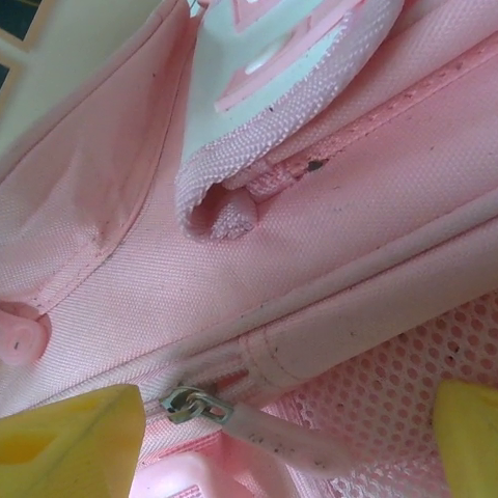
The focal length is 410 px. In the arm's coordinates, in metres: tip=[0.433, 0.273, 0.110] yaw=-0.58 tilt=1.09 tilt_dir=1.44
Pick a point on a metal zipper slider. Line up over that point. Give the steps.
Metal zipper slider: pixel (191, 403)
Going straight down, the gripper lands at: (318, 408)
Offset right in the picture ≈ -0.020 m
Offset up in the picture ≈ 0.001 m
Picture right, in the arm's axes = (cos(yaw), sin(yaw)) = (cos(-0.58), sin(-0.58)) = (0.836, -0.548)
Picture up, in the arm's axes = (-sin(yaw), cos(yaw)) = (0.548, 0.836)
Move = offset right × picture right + offset up × picture up = -0.020 × (0.836, -0.548) + 0.001 × (0.548, 0.836) = (-0.016, 0.012) m
Target = tip + move = (0.433, 0.273) + (-0.016, 0.012) = (0.417, 0.285) m
Length of the move = √((-0.016)² + 0.012²) = 0.02000 m
Already lined up (within 0.02 m)? 0.02000 ≥ 0.02, so no
